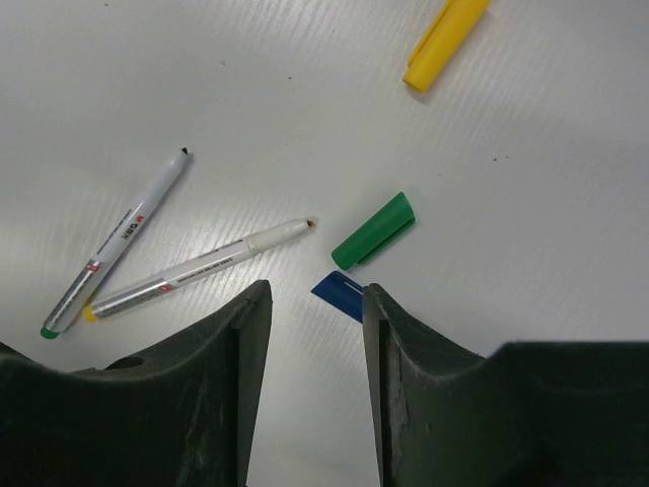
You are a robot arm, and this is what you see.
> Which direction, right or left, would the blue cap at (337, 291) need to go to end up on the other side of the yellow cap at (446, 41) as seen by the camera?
right
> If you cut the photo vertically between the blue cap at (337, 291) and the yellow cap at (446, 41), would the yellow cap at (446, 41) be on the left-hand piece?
no
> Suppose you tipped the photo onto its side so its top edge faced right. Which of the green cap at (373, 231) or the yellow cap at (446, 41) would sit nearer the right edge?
the yellow cap
